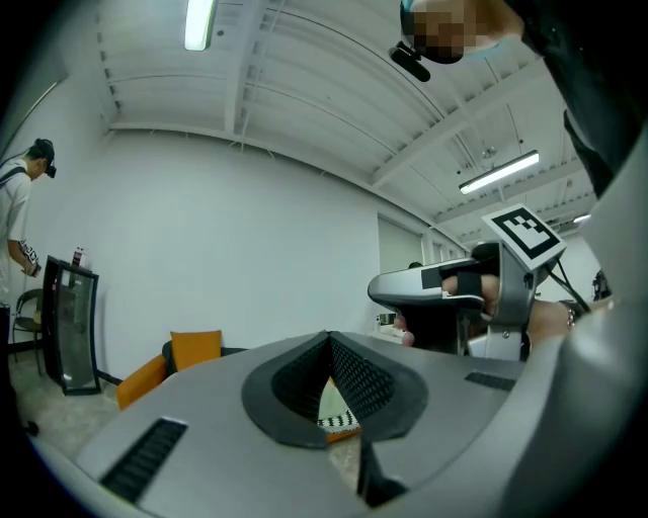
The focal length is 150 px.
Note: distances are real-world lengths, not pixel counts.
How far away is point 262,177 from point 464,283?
6.106 ft

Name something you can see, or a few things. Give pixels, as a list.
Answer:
- strip light [199,19]

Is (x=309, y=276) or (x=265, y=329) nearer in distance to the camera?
(x=265, y=329)

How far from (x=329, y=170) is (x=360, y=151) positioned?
46.4cm

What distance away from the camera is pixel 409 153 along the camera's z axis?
1.419 m

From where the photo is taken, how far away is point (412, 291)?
11.8 centimetres

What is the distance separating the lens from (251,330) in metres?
1.165

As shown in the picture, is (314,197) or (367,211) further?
(367,211)

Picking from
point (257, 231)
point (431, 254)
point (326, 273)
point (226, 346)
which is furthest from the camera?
point (431, 254)

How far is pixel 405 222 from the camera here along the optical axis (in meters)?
2.664

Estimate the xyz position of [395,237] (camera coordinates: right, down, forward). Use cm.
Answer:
(120.0, -37.0, 258.8)

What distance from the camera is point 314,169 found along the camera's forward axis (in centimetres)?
185.8

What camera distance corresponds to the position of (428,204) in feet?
8.274

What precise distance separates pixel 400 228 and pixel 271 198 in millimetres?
2331

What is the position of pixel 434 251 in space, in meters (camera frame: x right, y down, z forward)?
(2.573, -0.158, 3.259)

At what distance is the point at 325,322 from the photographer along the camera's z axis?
1.496 m

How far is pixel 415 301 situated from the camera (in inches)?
4.50

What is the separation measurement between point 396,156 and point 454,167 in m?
0.905
